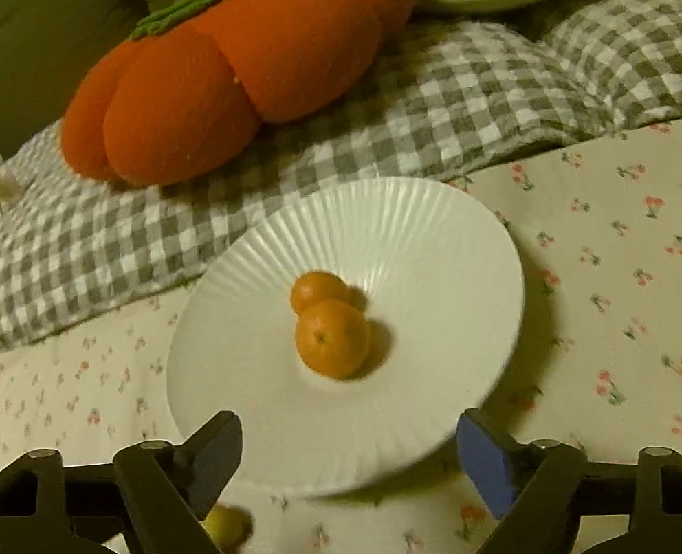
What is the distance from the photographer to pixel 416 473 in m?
0.235

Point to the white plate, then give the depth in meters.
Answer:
(419, 235), 0.310 meters

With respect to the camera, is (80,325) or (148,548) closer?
(148,548)

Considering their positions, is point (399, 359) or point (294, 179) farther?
point (294, 179)

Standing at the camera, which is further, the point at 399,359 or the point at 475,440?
the point at 399,359

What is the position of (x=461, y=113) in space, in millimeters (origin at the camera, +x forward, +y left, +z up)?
(358, -88, 121)

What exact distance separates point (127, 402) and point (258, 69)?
258mm

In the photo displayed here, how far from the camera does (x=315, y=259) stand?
34.3cm

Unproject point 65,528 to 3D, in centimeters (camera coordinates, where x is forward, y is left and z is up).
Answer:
(6.0, 4.0, -3.6)

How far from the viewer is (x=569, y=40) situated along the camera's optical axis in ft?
1.353

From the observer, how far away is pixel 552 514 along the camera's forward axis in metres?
0.067

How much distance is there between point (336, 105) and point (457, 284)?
0.663 feet

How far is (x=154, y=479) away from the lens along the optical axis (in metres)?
0.081

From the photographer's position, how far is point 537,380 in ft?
0.794

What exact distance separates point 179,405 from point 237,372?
4.3 cm

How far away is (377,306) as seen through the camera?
313 millimetres

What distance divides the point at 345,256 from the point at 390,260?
3.3 cm

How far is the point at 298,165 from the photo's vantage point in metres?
0.388
